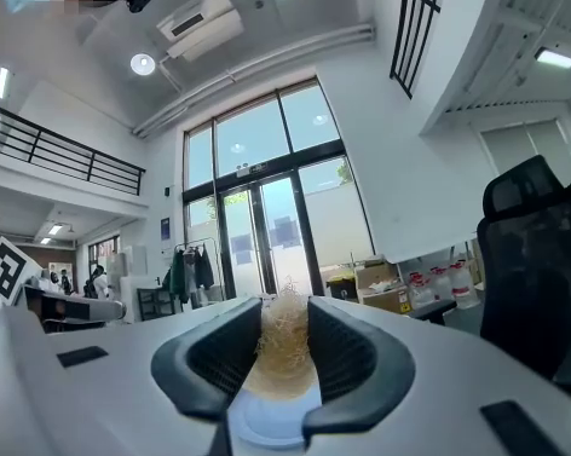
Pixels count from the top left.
Question: Distance of the spot at pixel column 136, row 84 from the lens?
Answer: 2.88 metres

Question: Distance of the spot at pixel column 450, row 207 from the lens?
Answer: 2.01 metres

Question: Estimate the distance from the camera to the spot at pixel column 426, row 318.
Answer: 0.55 metres

Question: How far from the spot at pixel column 426, row 318 is the spot at pixel column 450, row 207?
Answer: 2.36 metres

Question: Compare the depth of the spot at pixel column 215, row 88 and the spot at pixel column 453, row 205. Which is farther?
Answer: the spot at pixel column 215, row 88

